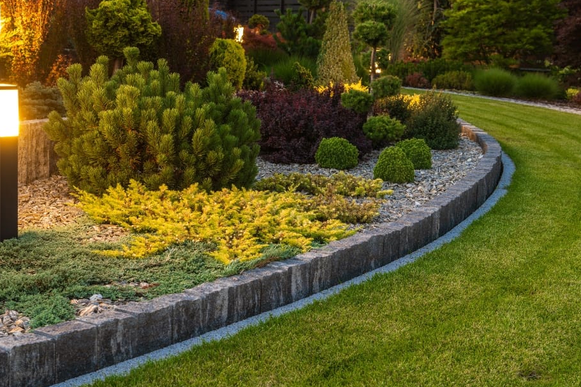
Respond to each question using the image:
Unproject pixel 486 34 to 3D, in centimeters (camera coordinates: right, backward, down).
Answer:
(576, -2246, -468)

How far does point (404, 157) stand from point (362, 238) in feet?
8.49

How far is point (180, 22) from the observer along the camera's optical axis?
398 inches

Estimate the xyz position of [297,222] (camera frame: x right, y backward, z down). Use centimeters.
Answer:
(5, -532, 20)

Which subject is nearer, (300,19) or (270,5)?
(300,19)

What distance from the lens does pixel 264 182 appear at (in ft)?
22.5

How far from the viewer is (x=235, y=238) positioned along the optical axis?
4.93m

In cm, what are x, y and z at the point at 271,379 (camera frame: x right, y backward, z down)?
(-8, -339, 82)

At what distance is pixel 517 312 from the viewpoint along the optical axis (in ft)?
14.2

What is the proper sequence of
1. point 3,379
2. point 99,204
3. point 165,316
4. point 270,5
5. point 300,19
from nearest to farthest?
point 3,379 → point 165,316 → point 99,204 → point 300,19 → point 270,5

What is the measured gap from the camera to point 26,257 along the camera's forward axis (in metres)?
4.48

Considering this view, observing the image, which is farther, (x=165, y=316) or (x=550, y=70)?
(x=550, y=70)

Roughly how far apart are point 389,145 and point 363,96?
2.49 feet

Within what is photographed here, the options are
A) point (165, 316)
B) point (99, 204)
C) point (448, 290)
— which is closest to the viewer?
point (165, 316)

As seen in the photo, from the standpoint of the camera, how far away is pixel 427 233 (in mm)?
5876

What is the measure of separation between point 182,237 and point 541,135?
8596mm

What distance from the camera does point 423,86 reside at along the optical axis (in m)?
20.5

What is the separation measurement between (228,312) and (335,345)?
2.12ft

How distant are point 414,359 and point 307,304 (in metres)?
0.92

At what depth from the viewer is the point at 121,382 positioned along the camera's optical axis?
3.31 metres

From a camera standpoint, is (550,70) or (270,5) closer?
(550,70)

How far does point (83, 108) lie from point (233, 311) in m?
2.67

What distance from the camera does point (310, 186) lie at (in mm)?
6877
